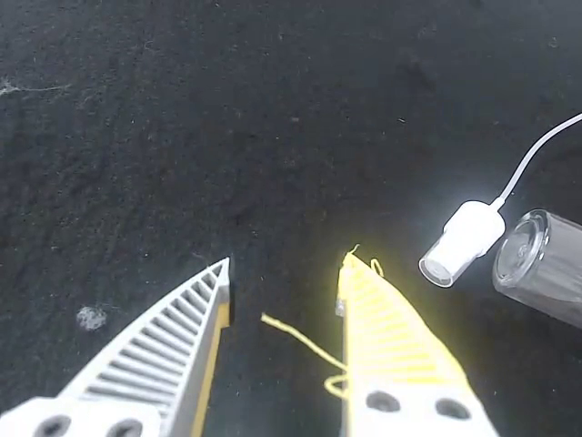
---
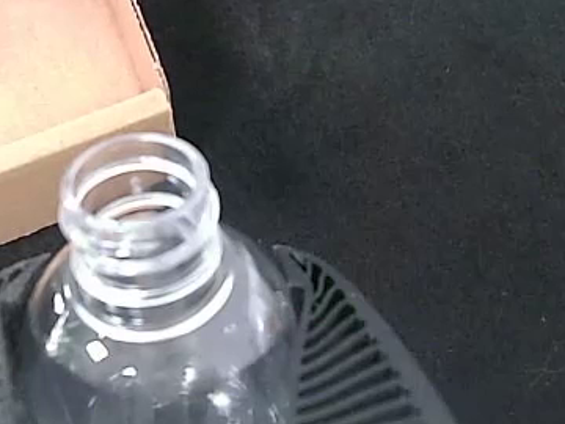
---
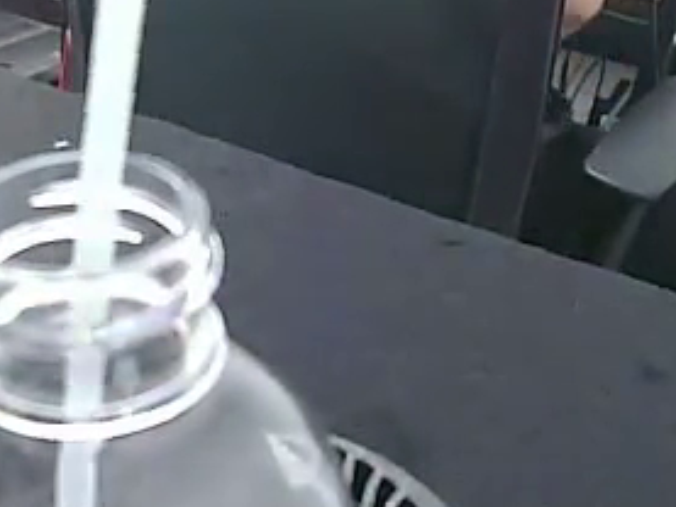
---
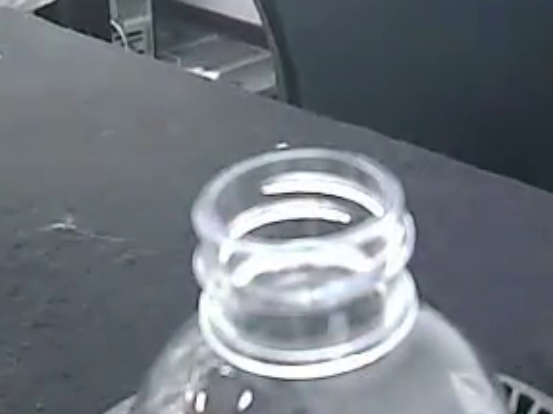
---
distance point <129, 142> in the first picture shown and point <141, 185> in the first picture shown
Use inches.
1.2in.
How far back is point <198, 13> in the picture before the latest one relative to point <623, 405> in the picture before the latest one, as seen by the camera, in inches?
15.8in.
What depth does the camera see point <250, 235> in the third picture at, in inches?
20.0in.
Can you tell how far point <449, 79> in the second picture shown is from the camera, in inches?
9.7in.
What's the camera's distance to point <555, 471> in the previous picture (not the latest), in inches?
15.6in.
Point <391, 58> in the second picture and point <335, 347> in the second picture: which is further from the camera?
Point <391, 58> in the second picture.
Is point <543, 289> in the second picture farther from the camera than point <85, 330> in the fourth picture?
No.
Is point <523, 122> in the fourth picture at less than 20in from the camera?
No.
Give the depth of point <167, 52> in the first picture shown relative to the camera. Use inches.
10.4in.
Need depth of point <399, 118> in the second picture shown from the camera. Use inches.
9.6in.
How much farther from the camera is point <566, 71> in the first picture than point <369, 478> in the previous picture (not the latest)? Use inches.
6.8in.
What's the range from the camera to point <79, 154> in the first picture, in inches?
8.6in.
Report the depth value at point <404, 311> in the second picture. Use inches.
8.9in.
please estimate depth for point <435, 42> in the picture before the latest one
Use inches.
29.8in.
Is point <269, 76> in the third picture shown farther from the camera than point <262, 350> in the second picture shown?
Yes.
